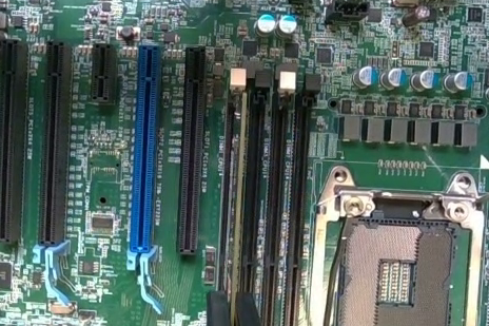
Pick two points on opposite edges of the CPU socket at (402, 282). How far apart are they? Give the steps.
Physical size ≈ 5.1 cm
Endpoints: (339, 277), (449, 287)
Size in the image = sqrt((449 - 339)^2 + (287 - 277)^2) = 110 px
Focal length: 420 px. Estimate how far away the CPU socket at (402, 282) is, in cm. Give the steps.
Distance from the camera = focal length * physical size / size in the image = 420 * 5.1 / 110 = 19.5 cm
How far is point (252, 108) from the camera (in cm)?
18.8
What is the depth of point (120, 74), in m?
0.191
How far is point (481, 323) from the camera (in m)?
0.190
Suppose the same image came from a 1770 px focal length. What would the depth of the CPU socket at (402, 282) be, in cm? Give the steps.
Distance from the camera = focal length * physical size / size in the image = 1770 * 5.1 / 110 = 82.1 cm
